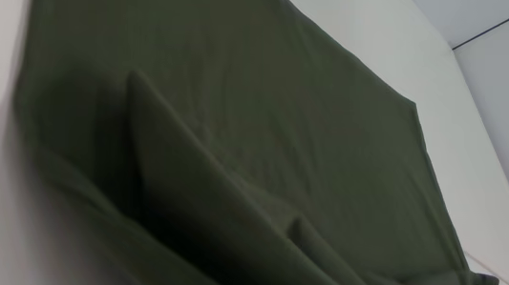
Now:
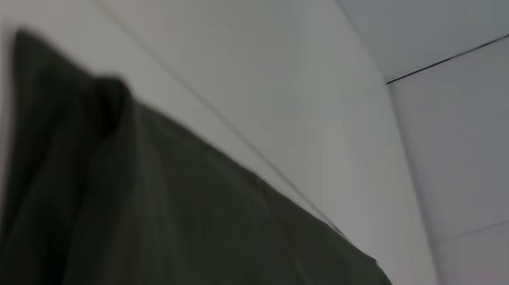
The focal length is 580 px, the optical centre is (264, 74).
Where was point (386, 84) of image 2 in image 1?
[451, 50]
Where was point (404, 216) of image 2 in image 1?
[490, 189]
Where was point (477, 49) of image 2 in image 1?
out of view
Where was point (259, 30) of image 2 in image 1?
[305, 11]
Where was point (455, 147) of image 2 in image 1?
out of view
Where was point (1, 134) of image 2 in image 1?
[17, 174]
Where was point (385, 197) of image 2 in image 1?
[466, 172]
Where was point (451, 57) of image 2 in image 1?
out of view
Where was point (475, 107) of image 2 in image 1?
out of view
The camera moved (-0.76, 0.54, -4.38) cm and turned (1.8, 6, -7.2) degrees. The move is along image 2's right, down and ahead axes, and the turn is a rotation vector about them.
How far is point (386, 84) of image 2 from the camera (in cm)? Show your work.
Match in image 1: (451, 50)
Lens distortion: small
Without the rotation = (451, 50) rotated by (-1.8, -6, 7.2) degrees = (386, 88)
Parallax in y = 88 - 84 = 4 px, too small to triangulate
Depth ~ 130.8 cm
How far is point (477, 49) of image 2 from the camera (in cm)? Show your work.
Match in image 1: out of view, so can't triangulate
Depth ~ 126.3 cm
